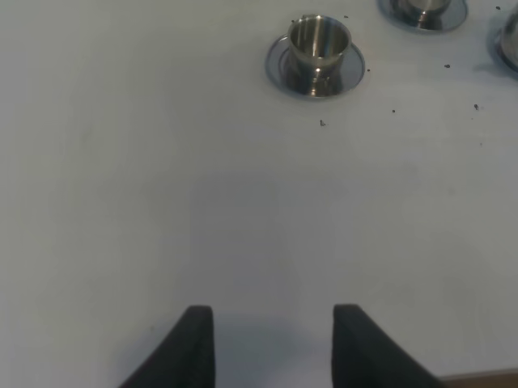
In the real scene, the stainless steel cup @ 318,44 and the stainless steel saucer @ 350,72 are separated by 4 centimetres, point to point.
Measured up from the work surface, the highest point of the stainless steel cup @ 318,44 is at 4 centimetres.
